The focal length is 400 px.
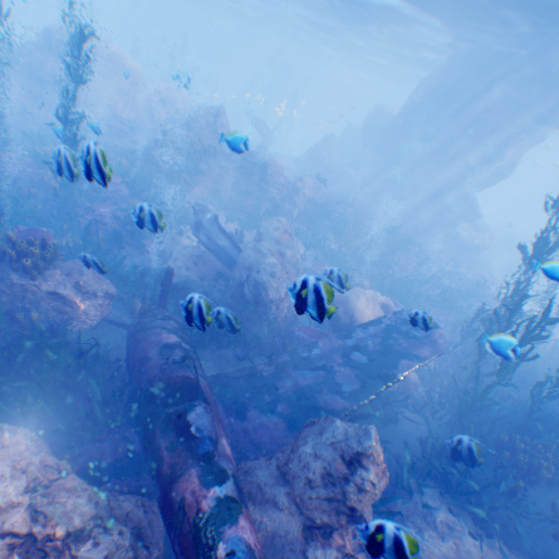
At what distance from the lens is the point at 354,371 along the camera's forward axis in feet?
29.0

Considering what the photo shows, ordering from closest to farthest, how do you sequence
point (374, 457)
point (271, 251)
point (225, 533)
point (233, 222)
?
1. point (225, 533)
2. point (374, 457)
3. point (271, 251)
4. point (233, 222)

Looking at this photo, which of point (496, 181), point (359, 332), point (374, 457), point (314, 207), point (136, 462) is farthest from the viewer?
point (496, 181)

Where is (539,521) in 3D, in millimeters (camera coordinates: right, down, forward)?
(5479, 5113, 8003)

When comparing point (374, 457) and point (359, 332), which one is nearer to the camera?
point (374, 457)

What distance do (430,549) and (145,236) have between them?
44.9 ft

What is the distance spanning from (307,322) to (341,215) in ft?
29.1

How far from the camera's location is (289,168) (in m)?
30.2

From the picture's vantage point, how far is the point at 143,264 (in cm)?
1508

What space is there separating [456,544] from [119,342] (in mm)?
8316

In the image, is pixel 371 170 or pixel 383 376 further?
pixel 371 170

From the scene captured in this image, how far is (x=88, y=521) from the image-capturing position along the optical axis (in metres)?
4.45

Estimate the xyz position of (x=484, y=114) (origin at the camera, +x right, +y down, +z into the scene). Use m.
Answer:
(12.32, -9.73, 25.33)

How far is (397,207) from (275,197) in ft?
45.9

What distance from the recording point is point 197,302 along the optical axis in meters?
5.24

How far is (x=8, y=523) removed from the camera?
13.8ft

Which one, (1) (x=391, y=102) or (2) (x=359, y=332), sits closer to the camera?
(2) (x=359, y=332)

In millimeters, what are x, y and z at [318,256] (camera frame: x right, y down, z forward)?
(1917, -1017, 19888)

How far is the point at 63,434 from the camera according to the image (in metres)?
6.66

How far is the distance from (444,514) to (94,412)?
7.15 meters

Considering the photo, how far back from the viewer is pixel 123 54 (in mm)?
26195

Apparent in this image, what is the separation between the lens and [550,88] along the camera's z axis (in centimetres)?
2269

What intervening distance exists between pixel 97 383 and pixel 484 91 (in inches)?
1121
